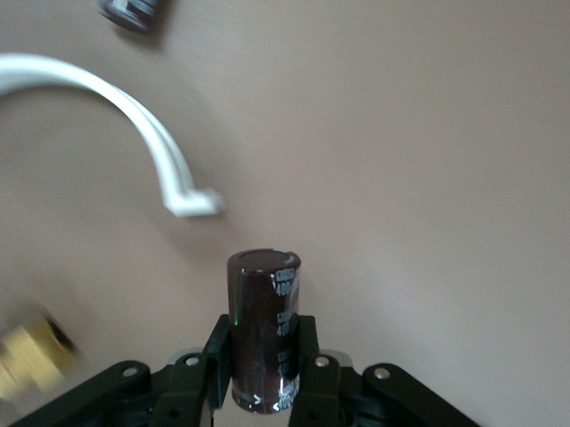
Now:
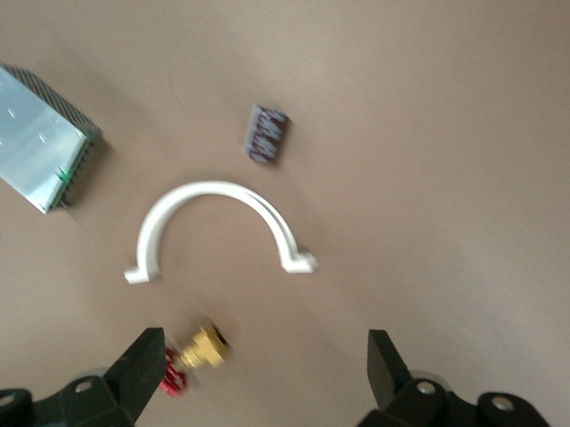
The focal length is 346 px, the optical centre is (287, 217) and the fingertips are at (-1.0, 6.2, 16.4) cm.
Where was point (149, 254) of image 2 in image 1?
out of view
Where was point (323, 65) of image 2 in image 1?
out of view
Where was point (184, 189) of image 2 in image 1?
out of view
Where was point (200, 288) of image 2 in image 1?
[24, 254]
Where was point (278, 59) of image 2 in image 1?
out of view
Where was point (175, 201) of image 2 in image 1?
out of view
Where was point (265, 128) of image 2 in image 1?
out of view
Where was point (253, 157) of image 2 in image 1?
[112, 10]
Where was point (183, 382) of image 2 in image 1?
out of view
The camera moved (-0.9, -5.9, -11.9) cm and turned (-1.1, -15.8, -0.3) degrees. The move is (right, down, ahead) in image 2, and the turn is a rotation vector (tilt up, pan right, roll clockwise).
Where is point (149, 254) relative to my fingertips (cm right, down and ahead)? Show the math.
Match in image 1: out of view, so can't triangulate
Depth ≈ 36.3 cm
Right of the camera ≈ -14.6 cm
Down from the camera ≈ 4.0 cm
Offset = (right, down, depth) - fingertips = (-14.6, 4.0, 36.3) - (-1.0, 6.2, 16.4) = (-13.6, -2.2, 19.9) cm
Would the fingertips close on that exact spot? no
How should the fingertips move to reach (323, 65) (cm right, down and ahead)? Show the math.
Match in image 1: out of view, so can't triangulate
Depth ≈ 31.3 cm
Right of the camera = (x - centre x) × depth / focal length = (323 - 287) × 31.3 / 346 = 3.3 cm
Down from the camera = (y - centre y) × depth / focal length = (65 - 217) × 31.3 / 346 = -13.8 cm
Offset = (right, down, depth) - fingertips = (3.3, -13.8, 31.3) - (-1.0, 6.2, 16.4) = (4.3, -20.0, 14.9) cm
Would the fingertips close on that exact spot? no
